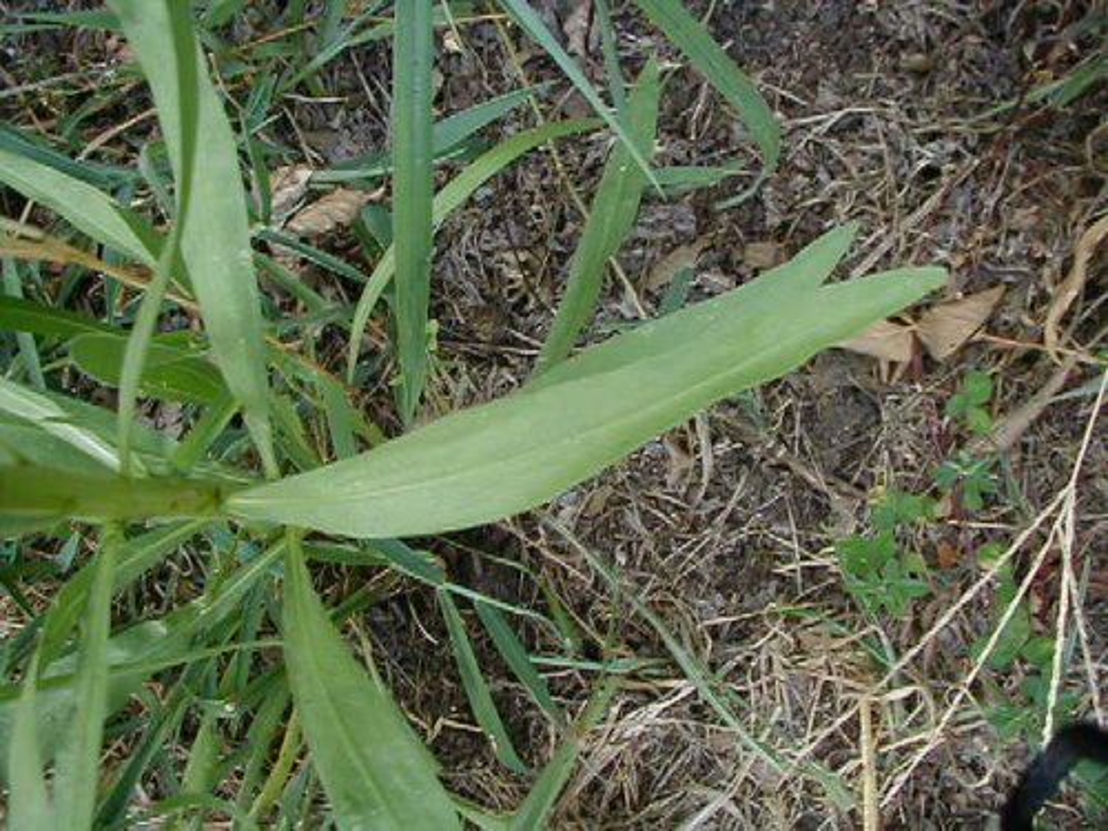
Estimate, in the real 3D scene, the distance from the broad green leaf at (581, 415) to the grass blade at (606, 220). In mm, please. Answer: Roughly 103 mm in a straight line.
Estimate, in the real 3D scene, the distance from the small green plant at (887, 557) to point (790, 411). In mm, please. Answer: Roughly 46 mm in a straight line.
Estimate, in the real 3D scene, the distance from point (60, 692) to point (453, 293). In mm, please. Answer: Roughly 163 mm in a straight line.
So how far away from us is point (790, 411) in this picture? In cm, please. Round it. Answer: The camera is 56 cm from point (790, 411).
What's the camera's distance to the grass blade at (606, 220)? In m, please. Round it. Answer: Its depth is about 0.51 m.
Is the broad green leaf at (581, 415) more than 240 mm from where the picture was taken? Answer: yes
